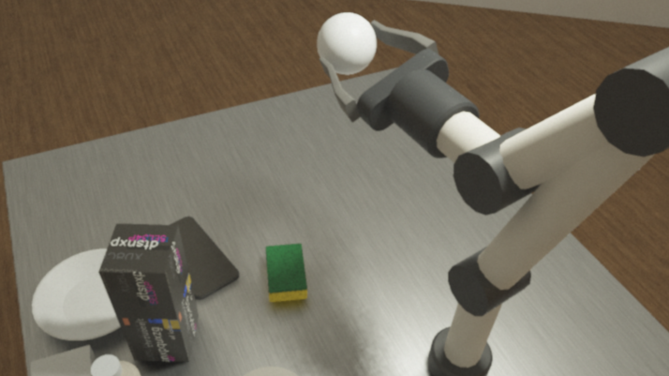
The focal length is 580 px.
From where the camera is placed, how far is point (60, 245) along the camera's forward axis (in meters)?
0.93

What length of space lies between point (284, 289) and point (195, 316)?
13.0cm

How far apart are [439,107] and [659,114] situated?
230 millimetres

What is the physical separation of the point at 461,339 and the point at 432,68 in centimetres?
33.4

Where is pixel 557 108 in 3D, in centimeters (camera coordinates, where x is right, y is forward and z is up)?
(96.5, 251.5, 34.4)

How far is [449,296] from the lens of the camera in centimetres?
88.3

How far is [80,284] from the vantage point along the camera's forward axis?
87.1cm

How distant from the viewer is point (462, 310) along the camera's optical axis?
695mm

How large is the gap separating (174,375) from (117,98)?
191.2cm

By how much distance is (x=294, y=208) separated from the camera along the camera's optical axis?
1.00 m

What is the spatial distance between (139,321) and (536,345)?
0.54 m

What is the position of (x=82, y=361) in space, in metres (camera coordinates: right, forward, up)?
(-0.325, 0.755, -0.224)

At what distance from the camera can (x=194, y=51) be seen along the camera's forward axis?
273.5 centimetres

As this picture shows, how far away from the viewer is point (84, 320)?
0.83 meters

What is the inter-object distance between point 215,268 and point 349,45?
40.7cm

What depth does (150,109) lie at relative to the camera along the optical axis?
2405mm

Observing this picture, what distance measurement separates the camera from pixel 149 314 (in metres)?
0.71

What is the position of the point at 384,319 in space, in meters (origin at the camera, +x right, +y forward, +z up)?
(0.073, 0.851, -0.192)
